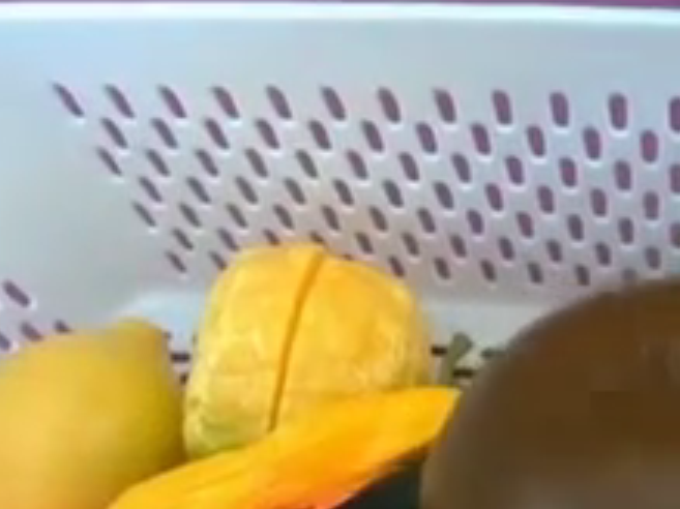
1. What's the camera depth reading for the spot at pixel (128, 82)? Tell me briefly.
8.4 in, roughly.
2. The spot at pixel (187, 144) or the spot at pixel (563, 72): which one is farther away from the camera? Tell me briefly.
The more distant is the spot at pixel (187, 144).
3. Range to the spot at pixel (333, 318)? Tell me briefly.
About 7.6 in.
4. Tell me the distance between the spot at pixel (128, 82) and the spot at pixel (563, 72). Tell me briefly.
approx 3.4 in
5. What depth does the camera see the spot at pixel (495, 225) at? Tell me briefly.
8.5 in or so.
